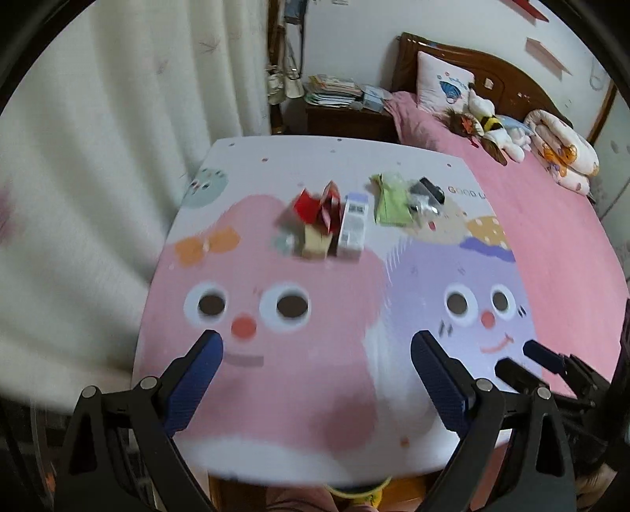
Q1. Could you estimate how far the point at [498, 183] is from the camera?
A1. 0.720 m or so.

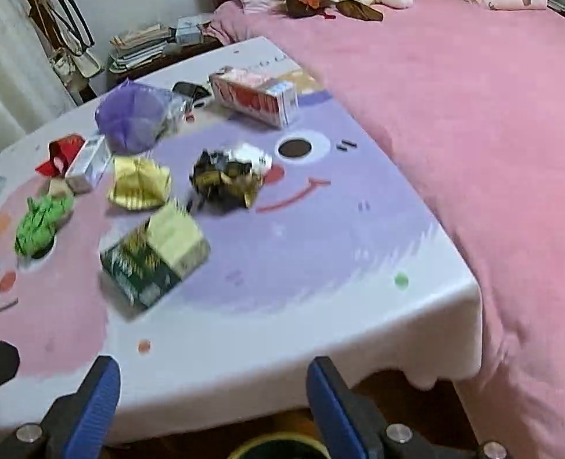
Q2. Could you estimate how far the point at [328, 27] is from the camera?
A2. 1.010 m or so.

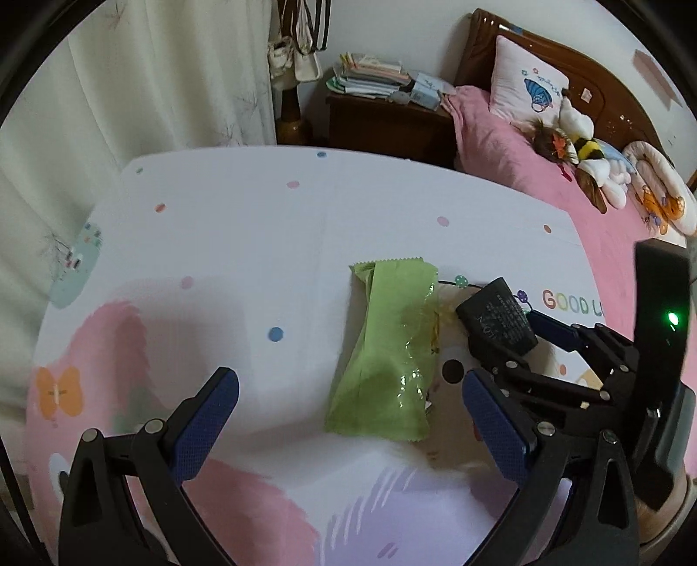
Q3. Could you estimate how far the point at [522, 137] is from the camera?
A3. 0.632 m or so.

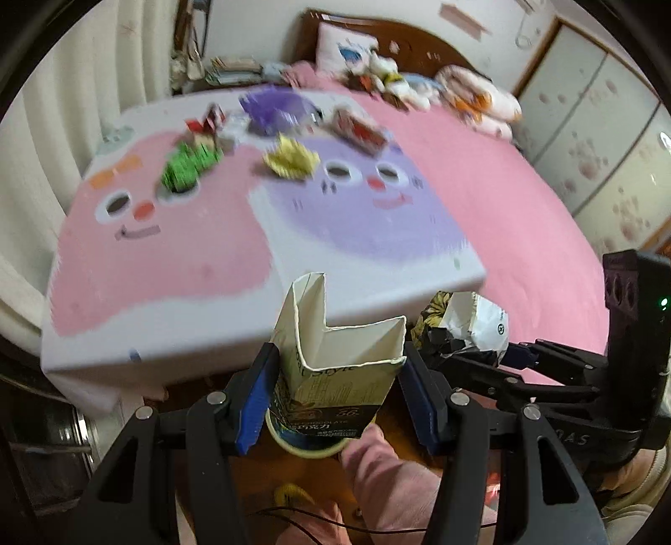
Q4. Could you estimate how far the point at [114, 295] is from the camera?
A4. 0.212 m or so.

